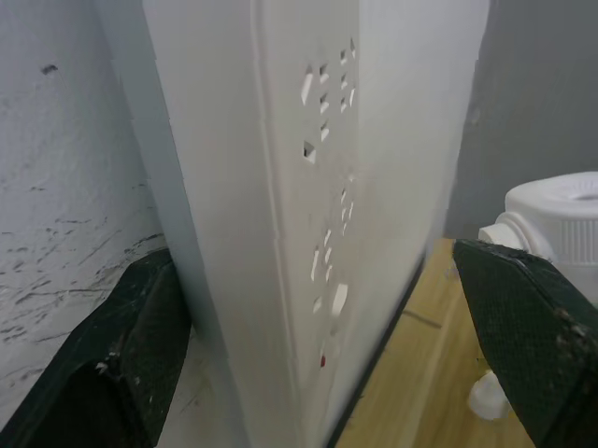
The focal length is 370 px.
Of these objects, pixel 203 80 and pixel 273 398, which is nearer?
pixel 203 80

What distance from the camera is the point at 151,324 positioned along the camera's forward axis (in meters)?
0.068

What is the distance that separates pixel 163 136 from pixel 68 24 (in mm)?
31

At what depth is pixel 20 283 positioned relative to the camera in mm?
75

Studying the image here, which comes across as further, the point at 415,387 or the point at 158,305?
the point at 415,387

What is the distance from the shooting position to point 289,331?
0.275 feet

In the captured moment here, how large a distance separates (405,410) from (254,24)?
343 millimetres

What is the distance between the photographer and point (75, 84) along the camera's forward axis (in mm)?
74

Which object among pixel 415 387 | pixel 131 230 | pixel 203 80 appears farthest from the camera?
pixel 415 387

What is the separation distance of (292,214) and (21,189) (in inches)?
2.07

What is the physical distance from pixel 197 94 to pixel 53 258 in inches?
1.97

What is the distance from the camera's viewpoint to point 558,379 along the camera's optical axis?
61 millimetres

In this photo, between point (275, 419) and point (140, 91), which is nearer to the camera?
point (140, 91)

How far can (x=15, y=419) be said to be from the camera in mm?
55

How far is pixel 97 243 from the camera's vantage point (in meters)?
0.087

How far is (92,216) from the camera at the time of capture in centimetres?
8.4

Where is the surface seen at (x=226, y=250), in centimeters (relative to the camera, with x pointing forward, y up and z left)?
(7.3, -0.6, 1.4)

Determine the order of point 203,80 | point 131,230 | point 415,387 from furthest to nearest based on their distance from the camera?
point 415,387 → point 131,230 → point 203,80

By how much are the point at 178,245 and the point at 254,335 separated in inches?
1.04

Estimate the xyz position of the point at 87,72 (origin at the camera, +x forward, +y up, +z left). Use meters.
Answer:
(0.075, 0.030, 0.043)

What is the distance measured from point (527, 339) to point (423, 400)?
30.0 centimetres

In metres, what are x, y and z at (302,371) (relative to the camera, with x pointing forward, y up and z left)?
(0.094, -0.039, -0.001)

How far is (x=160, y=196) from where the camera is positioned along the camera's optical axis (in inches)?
2.86
